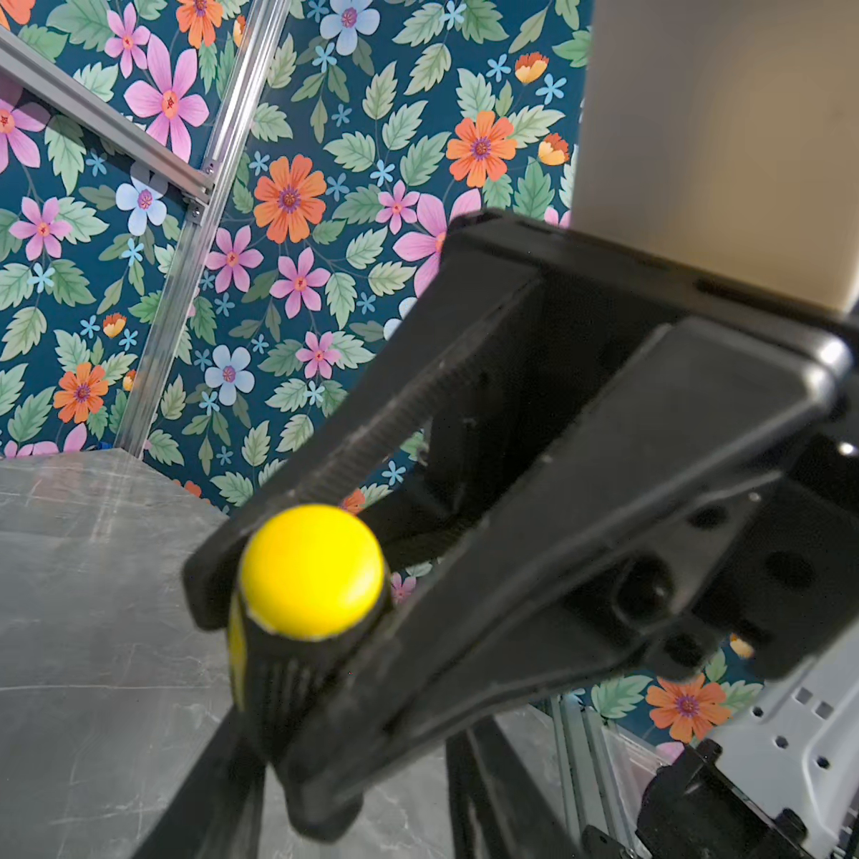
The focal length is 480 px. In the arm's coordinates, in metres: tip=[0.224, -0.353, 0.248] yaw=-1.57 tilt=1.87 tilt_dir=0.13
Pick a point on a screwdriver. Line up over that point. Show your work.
Screwdriver: pixel (309, 600)
Going straight down, the gripper lands: below the image
Error right in the image ≈ -0.019 m
Error up in the image ≈ -0.025 m, after correcting for the viewing angle (in raw pixels, the point is above the landing spot)
Image right, in the arm's axes = (cos(yaw), sin(yaw)) = (cos(-1.57), sin(-1.57)) = (0.001, -1.000)
Image up, in the arm's axes = (-sin(yaw), cos(yaw)) = (1.000, 0.001)
Move = error right · image right + error up · image up = -0.019 · (0.001, -1.000) + (-0.025) · (1.000, 0.001) = (-0.025, 0.019) m
New position = tip + move = (0.224, -0.353) + (-0.025, 0.019) = (0.199, -0.334) m
Distance to move = √((-0.025)² + 0.019²) = 0.031 m
Lined up to begin with (within 0.02 m)? 0.031 ≥ 0.02, so no
